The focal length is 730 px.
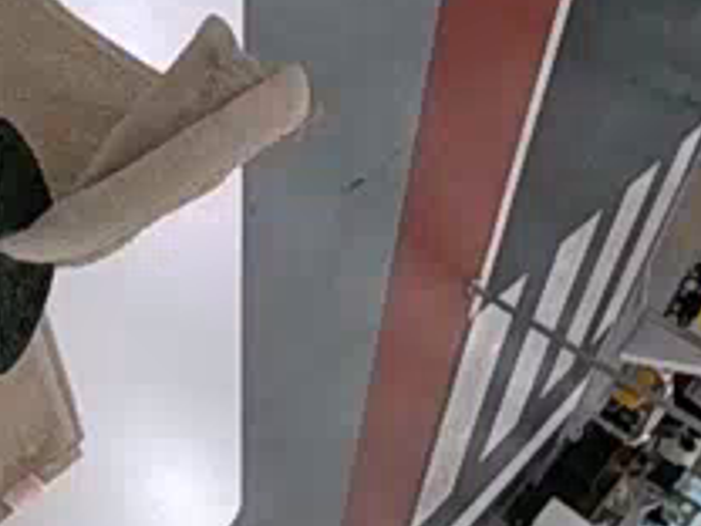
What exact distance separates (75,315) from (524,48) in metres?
2.556

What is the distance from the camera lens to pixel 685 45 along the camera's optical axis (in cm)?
436.7

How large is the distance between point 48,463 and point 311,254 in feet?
5.911

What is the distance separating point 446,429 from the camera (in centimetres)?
447.7

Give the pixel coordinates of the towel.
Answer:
(176, 150)

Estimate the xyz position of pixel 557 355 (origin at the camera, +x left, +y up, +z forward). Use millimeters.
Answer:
(-1597, -718, 5803)

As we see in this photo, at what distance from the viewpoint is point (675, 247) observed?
714.7 centimetres

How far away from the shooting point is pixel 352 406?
10.629 feet

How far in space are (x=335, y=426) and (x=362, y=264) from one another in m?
0.912

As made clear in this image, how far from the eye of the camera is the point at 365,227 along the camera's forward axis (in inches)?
99.45

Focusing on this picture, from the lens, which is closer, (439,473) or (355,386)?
(355,386)

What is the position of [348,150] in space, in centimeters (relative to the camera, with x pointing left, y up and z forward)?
(0.8, 34.2, 220.9)

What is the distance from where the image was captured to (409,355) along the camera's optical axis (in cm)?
344.9

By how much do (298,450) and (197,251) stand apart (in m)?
2.575

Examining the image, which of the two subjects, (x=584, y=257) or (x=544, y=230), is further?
(x=584, y=257)

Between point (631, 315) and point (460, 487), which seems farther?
point (631, 315)

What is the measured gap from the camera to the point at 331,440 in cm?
325.2

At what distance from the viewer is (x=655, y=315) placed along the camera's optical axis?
743.6 cm
